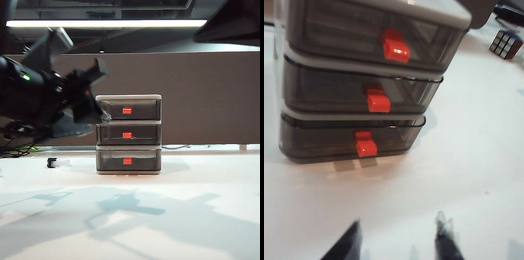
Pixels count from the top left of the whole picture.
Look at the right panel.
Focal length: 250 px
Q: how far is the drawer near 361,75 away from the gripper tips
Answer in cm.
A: 13.3 centimeters
